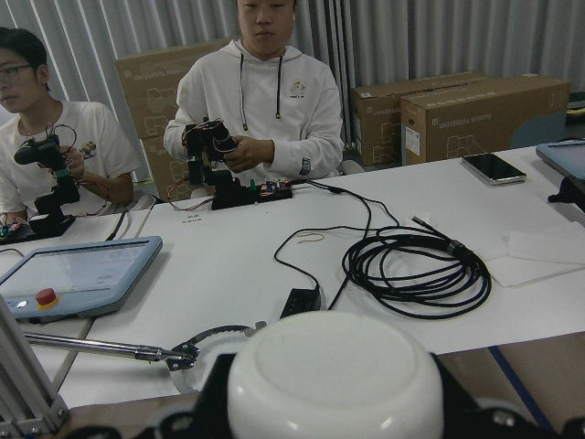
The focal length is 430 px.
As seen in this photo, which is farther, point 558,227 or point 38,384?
point 558,227

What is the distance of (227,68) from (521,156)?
2.857 feet

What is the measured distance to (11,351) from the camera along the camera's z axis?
375 mm

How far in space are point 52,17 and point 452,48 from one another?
278.5 cm

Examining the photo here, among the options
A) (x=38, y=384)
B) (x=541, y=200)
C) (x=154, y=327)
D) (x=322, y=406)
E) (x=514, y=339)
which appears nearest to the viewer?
(x=322, y=406)

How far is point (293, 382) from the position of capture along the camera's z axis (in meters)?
0.111

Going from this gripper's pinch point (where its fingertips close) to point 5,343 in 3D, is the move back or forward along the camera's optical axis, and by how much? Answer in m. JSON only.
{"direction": "forward", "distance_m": 0.209}

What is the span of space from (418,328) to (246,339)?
242 mm

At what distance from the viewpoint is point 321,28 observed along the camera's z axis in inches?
117.27

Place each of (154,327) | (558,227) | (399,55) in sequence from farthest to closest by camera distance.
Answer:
(399,55), (558,227), (154,327)

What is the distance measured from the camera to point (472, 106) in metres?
2.424

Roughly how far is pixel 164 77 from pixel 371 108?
133.8 cm

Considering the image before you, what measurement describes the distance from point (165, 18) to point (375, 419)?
3.241 m

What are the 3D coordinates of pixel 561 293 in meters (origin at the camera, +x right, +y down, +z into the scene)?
(0.384, 0.106, 0.608)

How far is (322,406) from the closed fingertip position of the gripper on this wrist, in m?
0.059

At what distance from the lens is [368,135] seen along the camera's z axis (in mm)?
2933

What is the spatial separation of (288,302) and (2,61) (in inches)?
37.39

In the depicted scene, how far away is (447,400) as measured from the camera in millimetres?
120

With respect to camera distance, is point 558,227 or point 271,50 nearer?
point 558,227

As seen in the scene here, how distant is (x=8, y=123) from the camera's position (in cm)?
122.8

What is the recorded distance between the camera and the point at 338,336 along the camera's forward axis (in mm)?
130

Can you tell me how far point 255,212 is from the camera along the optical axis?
970mm

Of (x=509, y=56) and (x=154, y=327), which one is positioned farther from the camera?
(x=509, y=56)

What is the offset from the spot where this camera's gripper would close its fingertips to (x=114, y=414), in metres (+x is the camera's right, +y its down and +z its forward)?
(-0.194, 0.141, 0.270)

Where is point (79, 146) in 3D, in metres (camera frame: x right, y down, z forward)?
(-0.631, -0.213, 1.244)

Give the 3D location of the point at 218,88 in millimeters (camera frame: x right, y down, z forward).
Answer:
(-234, -406, 1316)

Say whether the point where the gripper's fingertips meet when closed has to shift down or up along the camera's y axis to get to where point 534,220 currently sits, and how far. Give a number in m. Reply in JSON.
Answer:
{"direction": "up", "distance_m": 0.055}
